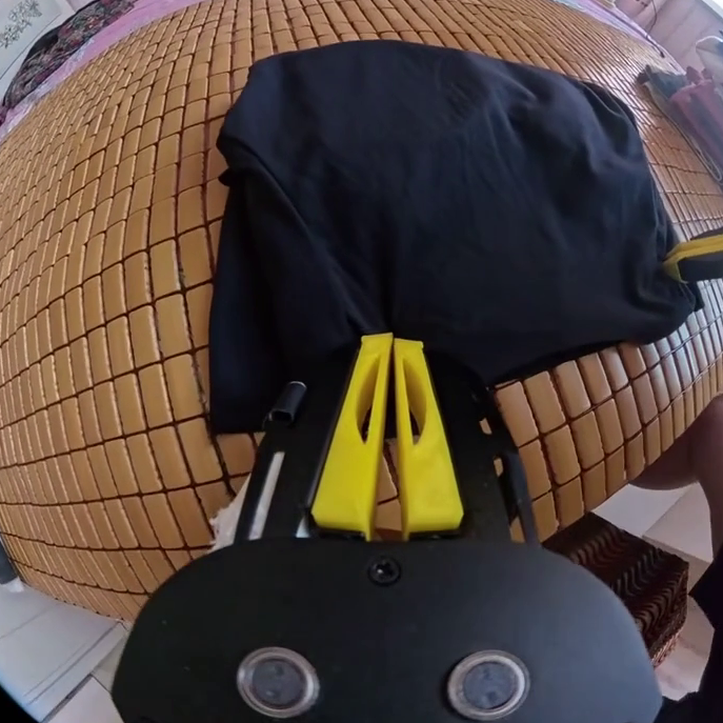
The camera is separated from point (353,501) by 0.07 meters.
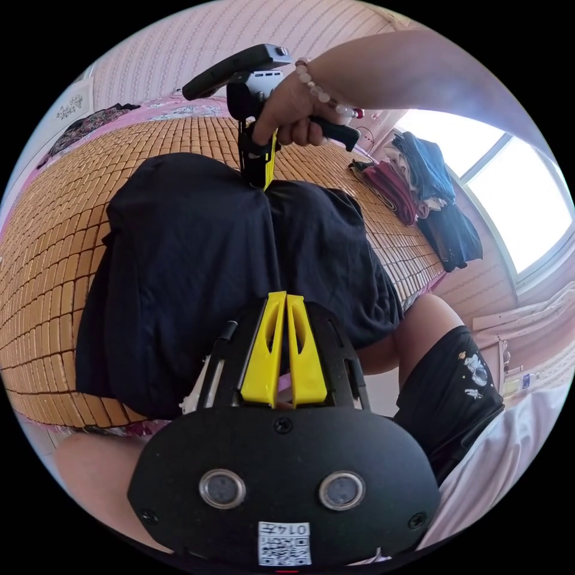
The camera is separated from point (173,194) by 0.18 meters.
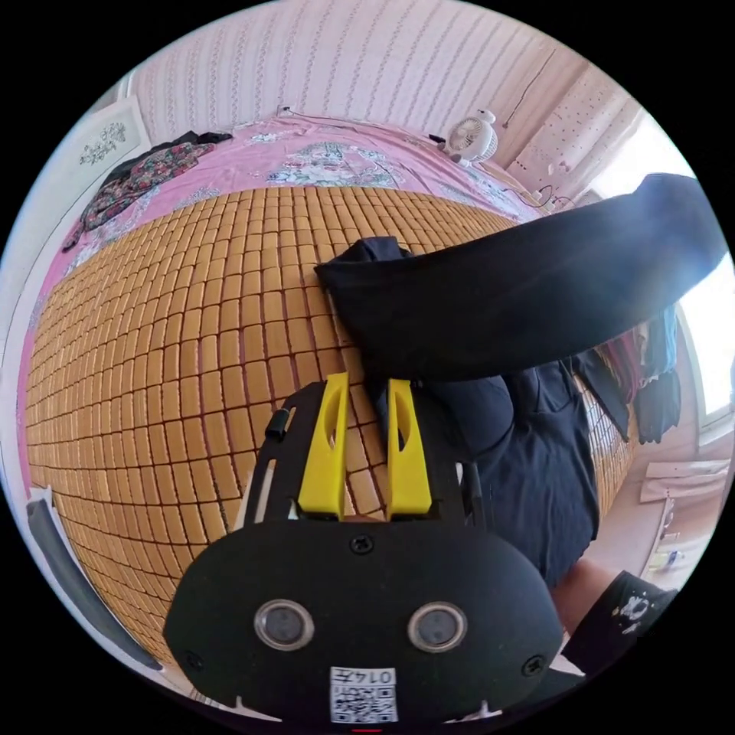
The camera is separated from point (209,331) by 0.20 meters.
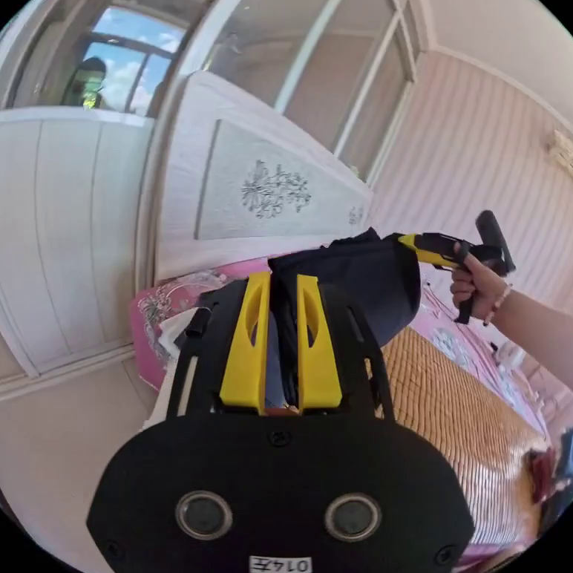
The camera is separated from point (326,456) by 0.04 meters.
